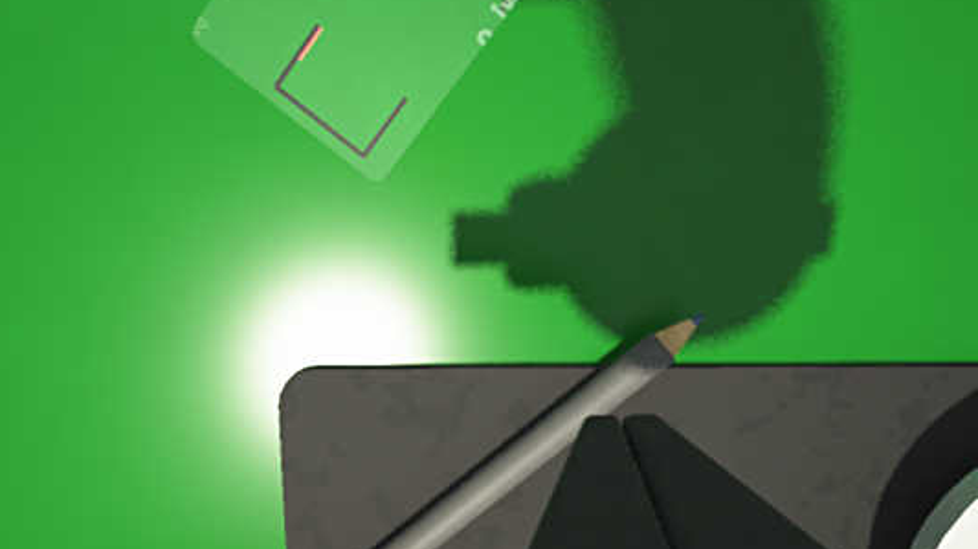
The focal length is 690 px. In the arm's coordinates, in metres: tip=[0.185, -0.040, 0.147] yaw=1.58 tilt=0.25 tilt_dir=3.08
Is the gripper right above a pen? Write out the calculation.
Pen: pixel (479, 491)
Going straight down, the gripper lands at: (545, 328)
Gap right in the image: about -0.018 m
Gap up in the image: about -0.039 m
Image right, in the arm's axes = (cos(yaw), sin(yaw)) = (cos(1.58), sin(1.58)) = (-0.009, 1.000)
Image up, in the arm's axes = (-sin(yaw), cos(yaw)) = (-1.000, -0.009)
Move = gap right * image right + gap up * image up = -0.018 * (-0.009, 1.000) + (-0.039) * (-1.000, -0.009) = (0.039, -0.018) m
Goal = tip + move = (0.185, -0.040) + (0.039, -0.018) = (0.224, -0.058) m
Length of the move = sqrt(0.039^2 + (-0.018)^2) = 0.043 m
Lined up (within 0.02 m)? 0.043 >= 0.02, so no
